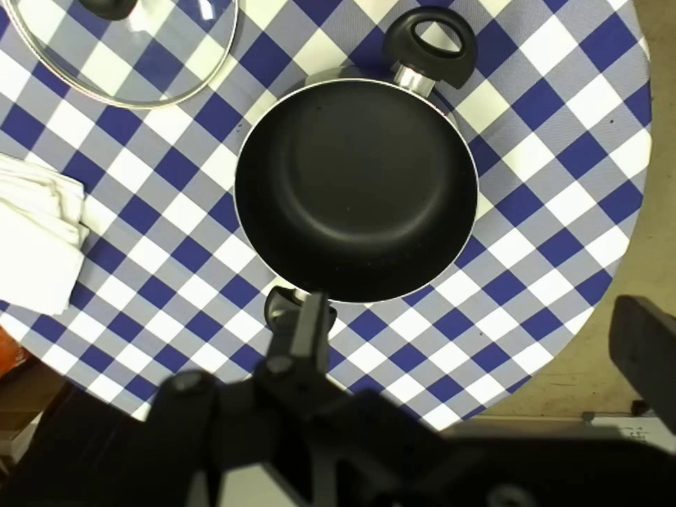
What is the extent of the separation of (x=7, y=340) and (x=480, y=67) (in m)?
1.648

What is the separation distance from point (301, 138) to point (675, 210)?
1.243m

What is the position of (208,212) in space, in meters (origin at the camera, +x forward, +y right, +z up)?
(0.656, -0.161, 0.052)

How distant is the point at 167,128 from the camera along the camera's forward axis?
60.6 cm

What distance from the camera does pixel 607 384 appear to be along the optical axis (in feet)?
5.530

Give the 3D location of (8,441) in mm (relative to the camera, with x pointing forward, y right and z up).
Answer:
(1536, -938, -538)

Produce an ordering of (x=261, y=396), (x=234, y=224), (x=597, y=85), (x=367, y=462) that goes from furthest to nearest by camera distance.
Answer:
(x=234, y=224) > (x=597, y=85) > (x=261, y=396) > (x=367, y=462)

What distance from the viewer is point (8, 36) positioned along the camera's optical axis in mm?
576

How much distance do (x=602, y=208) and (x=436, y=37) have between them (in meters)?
0.291

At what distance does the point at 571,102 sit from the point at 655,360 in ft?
1.578

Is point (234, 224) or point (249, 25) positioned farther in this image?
point (234, 224)

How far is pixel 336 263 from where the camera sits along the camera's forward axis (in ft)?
2.080

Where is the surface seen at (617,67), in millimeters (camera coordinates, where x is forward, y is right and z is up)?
(520, 291, 193)

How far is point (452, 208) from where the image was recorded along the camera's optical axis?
22.59 inches

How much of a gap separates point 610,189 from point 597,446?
0.573 meters

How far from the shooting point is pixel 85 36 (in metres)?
0.565

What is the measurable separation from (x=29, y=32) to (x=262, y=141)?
0.280m

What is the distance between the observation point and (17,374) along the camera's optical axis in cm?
168.6

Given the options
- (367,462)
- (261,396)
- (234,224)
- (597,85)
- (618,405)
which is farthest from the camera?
(618,405)

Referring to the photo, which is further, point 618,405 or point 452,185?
point 618,405

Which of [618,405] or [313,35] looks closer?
[313,35]

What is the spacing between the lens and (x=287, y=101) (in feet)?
1.686

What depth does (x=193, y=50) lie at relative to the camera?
558 millimetres
